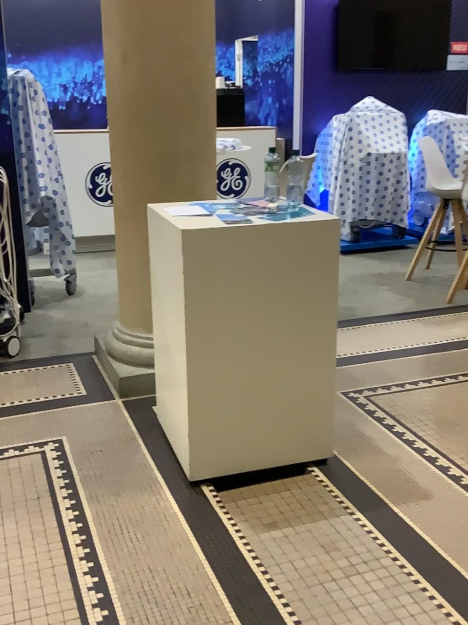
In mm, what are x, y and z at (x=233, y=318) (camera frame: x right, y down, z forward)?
(-3, 22, 2658)

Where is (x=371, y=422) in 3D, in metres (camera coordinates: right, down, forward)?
(0.62, 0.49, 3.31)

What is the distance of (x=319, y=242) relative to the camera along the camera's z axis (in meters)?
2.68

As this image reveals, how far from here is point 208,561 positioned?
7.69 feet

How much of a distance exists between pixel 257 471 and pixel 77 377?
4.46ft

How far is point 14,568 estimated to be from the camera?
2315 mm

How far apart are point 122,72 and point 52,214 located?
6.08ft

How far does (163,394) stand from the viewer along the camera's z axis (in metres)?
3.08

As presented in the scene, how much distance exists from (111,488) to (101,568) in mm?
496

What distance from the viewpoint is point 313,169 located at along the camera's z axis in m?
3.10

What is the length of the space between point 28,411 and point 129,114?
4.79ft

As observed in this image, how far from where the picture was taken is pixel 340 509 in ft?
8.64

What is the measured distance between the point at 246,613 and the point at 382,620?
0.38 meters

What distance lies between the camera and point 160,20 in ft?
10.9

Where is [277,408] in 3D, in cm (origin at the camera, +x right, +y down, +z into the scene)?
(17, 37, 282)

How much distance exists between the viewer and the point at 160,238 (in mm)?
2869

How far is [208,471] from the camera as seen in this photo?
280cm

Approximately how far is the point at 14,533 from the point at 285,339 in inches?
45.6
